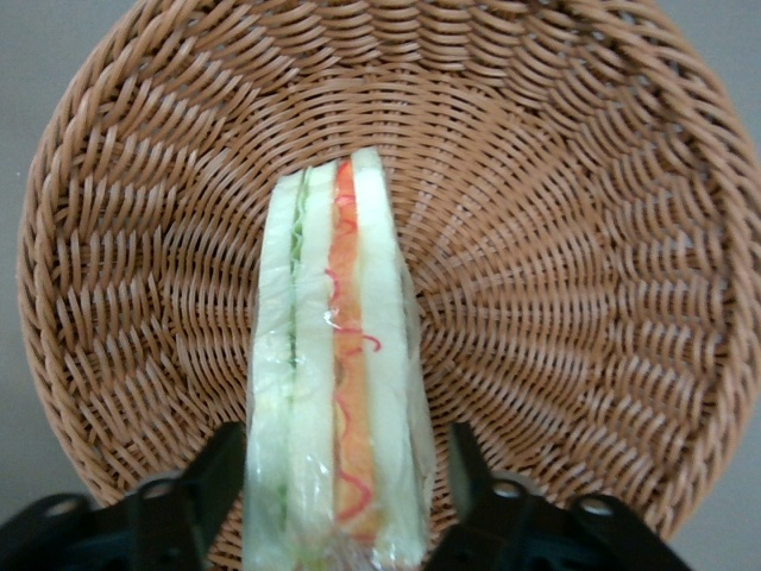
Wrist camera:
- So how far away from us is the woven bowl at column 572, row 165 in this picture?
- 8.0 inches or so.
- the move, not forward, that aims the claw at the woven bowl?
- 3.8 inches to the right and 3.9 inches up should do it.
